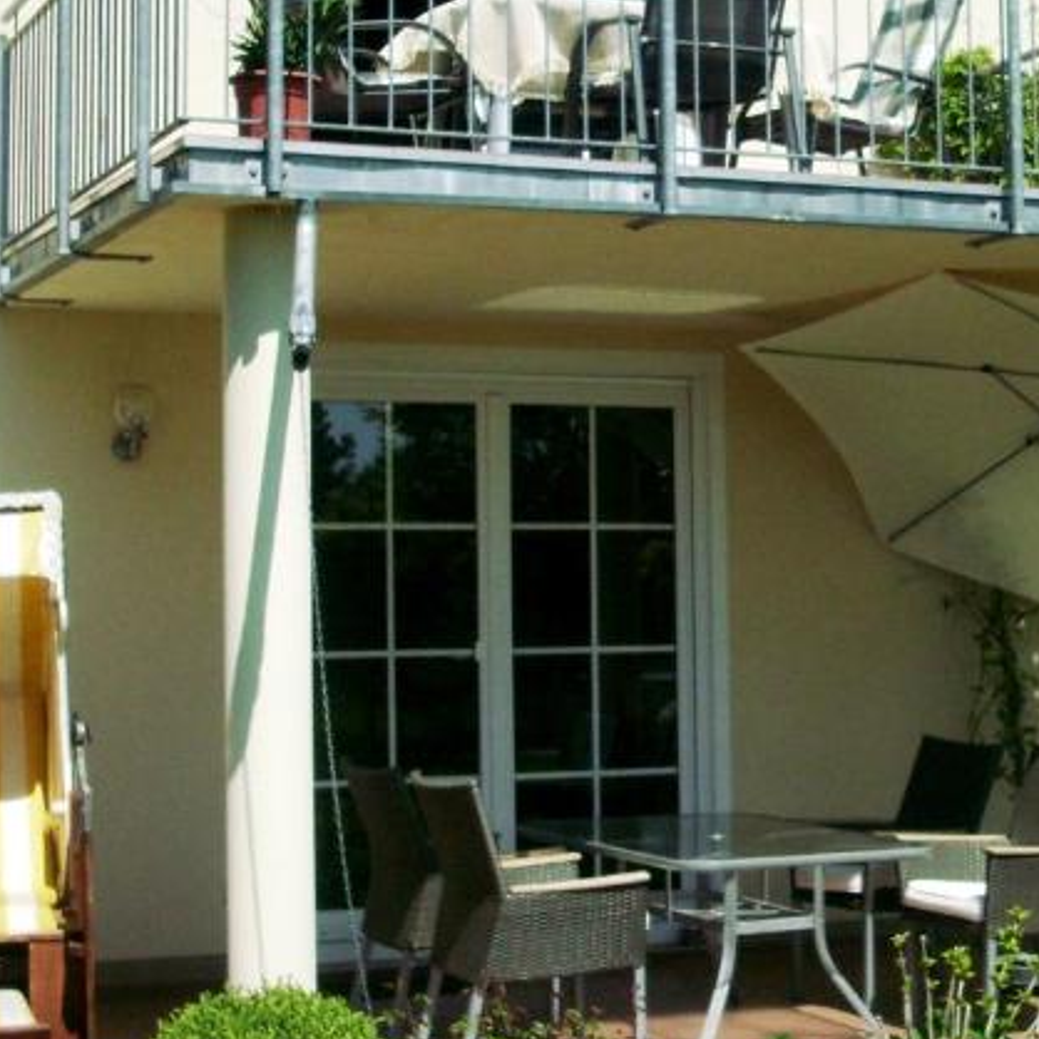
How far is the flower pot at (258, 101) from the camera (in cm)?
801.6
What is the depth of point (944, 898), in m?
9.094
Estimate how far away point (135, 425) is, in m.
9.914
